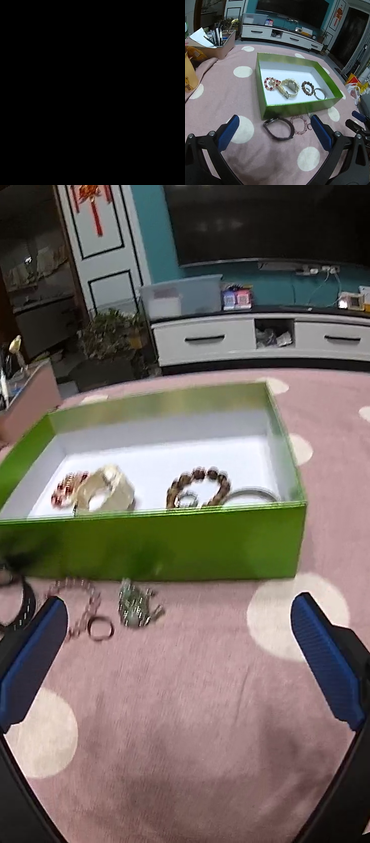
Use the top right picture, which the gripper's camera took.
Prompt: If you measured straight from the cream watch at pixel (x=290, y=88) to the spot at (x=214, y=45) with a ruler, what would you get? Answer in cm. Just the number.
Response: 35.7

Prompt: Tell me the distance from the viewpoint to the pen holder at pixel (x=225, y=44). Answer in cm. Just the number.
Response: 28.3

Prompt: How far from the black watch at pixel (x=278, y=131) is the green box at pixel (x=297, y=109)? Answer in cm. Just the number.
Response: 6.9

Prompt: Is the cream watch at pixel (x=290, y=88) further away from the camera than the black watch at pixel (x=278, y=131)? (Y/N)
Response: Y.

Prompt: The spot at (x=303, y=139) — depth? Answer in cm. Just the number.
Response: 19.9

Prompt: Along the viewing direction, how far away is the green box at pixel (x=297, y=109)? Answer in cm. Just the number.
Response: 20.2

